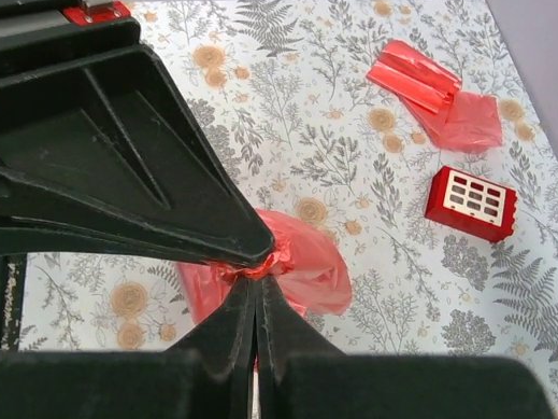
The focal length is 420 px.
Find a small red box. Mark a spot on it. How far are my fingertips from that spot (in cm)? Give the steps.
Where the fingertips would meet: pixel (256, 280), depth ~ 14.9 cm
Small red box: pixel (469, 204), depth ~ 51.3 cm
Ahead = object depth - fingertip depth = 51.3 - 14.9 = 36.4 cm
Right of the fingertips ~ 25.6 cm
Down from the fingertips ~ -4.5 cm
Distance = sqrt(ahead**2 + right**2 + down**2) = sqrt(36.4**2 + 25.6**2 + (-4.5)**2) = 44.7 cm
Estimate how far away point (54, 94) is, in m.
0.12
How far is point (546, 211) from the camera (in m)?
0.56
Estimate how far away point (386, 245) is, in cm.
51.9
